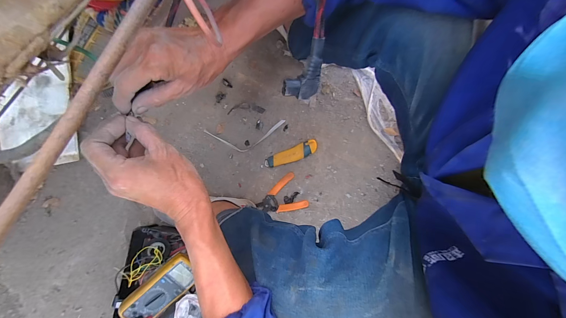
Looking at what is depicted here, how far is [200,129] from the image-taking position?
73.0cm

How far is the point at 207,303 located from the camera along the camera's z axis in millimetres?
258

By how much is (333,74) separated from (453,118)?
48.8 cm

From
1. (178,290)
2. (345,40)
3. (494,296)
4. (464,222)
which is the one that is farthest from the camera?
(178,290)

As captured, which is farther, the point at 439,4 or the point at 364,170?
the point at 364,170

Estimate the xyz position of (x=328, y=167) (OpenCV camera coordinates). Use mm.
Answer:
(129, 24, 684)

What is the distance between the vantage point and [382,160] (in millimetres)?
677

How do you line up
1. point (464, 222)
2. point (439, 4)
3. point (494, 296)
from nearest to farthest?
point (494, 296) → point (464, 222) → point (439, 4)

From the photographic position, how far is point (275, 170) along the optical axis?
0.695 metres

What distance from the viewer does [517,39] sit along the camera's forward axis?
0.207m

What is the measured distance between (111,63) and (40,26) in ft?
0.329

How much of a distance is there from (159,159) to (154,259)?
1.396ft

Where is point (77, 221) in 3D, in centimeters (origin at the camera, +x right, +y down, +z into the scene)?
(-59.9, 18.1, 70.1)

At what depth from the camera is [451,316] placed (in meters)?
0.191

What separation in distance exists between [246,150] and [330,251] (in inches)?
18.78

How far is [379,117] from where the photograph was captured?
69.2cm

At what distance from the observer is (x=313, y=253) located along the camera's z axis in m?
0.269

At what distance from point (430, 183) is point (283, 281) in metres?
0.195

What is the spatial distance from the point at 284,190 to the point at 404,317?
1.548 feet

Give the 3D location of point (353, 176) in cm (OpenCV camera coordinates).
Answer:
(19.9, 4.9, 67.5)

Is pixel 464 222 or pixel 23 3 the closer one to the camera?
pixel 23 3

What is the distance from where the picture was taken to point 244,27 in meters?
0.283

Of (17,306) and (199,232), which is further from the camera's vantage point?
(17,306)
